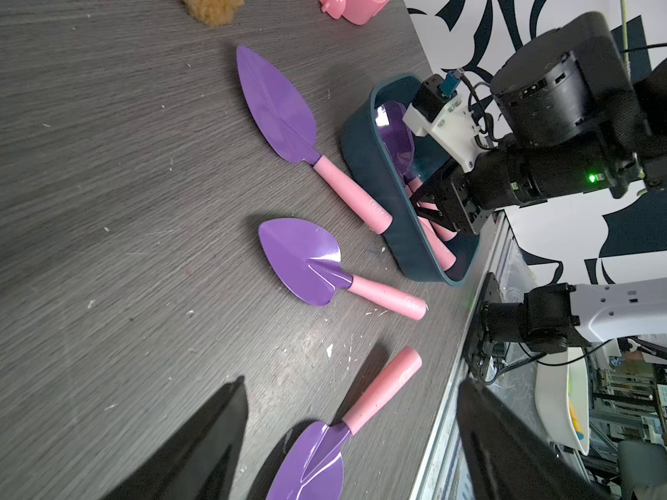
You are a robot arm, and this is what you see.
the spot at (160, 467) distance to camera = 6.8 centimeters.
the spot at (561, 317) distance to camera = 38.9 centimeters.
the spot at (108, 283) distance to camera = 17.7 centimeters.
the spot at (90, 287) distance to camera = 17.1 centimeters.
the spot at (295, 183) distance to camera = 28.2 centimeters.
